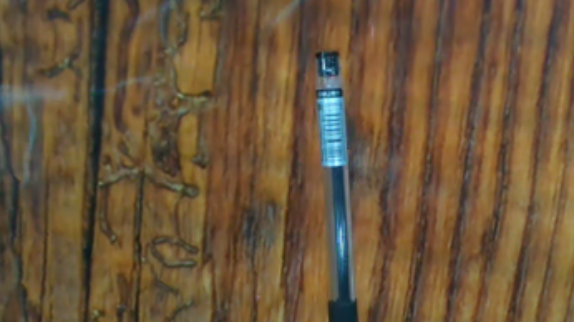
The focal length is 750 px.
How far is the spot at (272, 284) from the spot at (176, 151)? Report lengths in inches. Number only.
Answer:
3.5
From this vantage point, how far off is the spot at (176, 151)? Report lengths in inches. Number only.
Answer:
15.7
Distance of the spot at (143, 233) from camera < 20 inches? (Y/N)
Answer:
Y
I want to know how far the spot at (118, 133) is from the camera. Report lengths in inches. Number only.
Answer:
15.8
